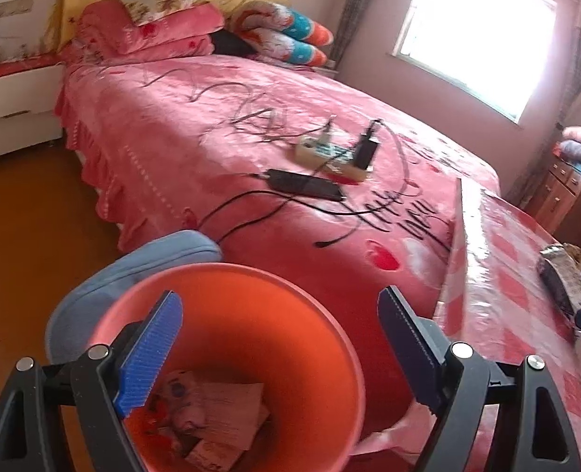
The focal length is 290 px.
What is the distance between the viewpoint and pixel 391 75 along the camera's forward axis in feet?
7.992

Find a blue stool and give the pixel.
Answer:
[133,275]

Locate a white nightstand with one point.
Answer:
(15, 112)

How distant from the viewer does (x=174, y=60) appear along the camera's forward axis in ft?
3.636

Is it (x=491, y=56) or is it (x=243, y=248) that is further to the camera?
(x=491, y=56)

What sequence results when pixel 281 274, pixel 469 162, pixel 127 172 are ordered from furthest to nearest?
pixel 469 162, pixel 127 172, pixel 281 274

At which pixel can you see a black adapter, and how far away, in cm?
(305, 184), 49.3 cm

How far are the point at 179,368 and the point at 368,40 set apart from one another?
3171 millimetres

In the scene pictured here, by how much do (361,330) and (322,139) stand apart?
1.454 feet

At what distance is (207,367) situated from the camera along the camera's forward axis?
32.6 cm

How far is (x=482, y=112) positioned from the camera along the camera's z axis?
6.743 ft

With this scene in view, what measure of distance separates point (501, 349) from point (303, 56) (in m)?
2.113

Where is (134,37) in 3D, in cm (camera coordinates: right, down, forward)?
(-65.9, -82.8, 86.8)

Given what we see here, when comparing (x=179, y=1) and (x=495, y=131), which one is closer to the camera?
(x=179, y=1)

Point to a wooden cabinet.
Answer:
(579, 201)

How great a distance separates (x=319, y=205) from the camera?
44.9 cm

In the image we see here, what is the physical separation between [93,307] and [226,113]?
0.600 metres

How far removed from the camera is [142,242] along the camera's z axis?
1.861 ft

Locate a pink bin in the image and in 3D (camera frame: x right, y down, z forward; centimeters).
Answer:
[321,383], at (3.1, 14.5, 25.6)

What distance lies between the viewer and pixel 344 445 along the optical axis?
0.170 meters

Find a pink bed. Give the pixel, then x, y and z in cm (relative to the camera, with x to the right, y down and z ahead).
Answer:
(237, 135), at (-11.4, -21.6, 58.5)

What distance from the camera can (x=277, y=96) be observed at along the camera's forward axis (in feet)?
3.183

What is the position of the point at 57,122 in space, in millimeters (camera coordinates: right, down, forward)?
(-1147, -535, 989)
